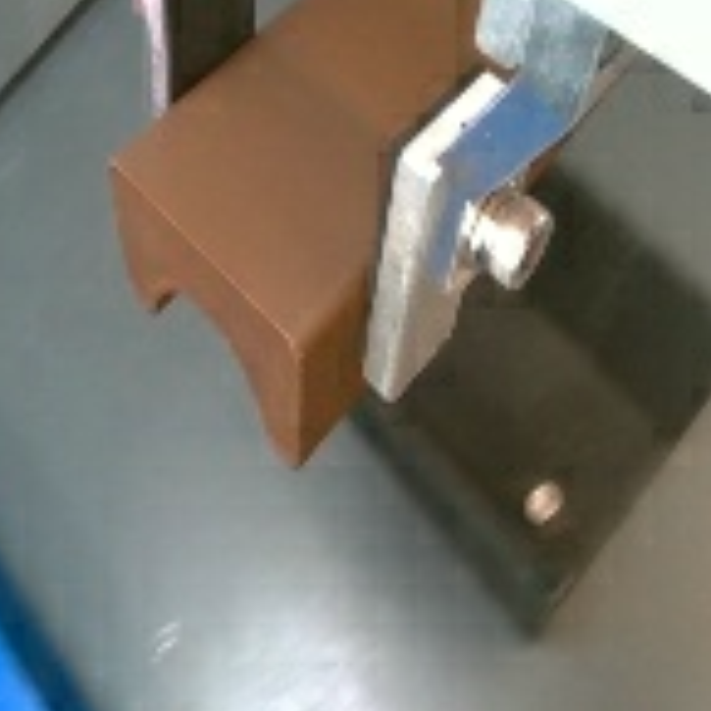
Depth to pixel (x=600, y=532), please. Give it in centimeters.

I'd estimate 29.2 cm.

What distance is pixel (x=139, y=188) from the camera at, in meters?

It's roughly 0.138 m from the lens.

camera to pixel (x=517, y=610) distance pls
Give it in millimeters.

It's 272 mm away.

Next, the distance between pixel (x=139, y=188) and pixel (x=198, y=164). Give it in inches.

Just about 0.4 in.

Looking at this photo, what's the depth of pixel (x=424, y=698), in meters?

About 0.288 m from the camera.

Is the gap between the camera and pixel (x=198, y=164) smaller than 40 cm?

yes

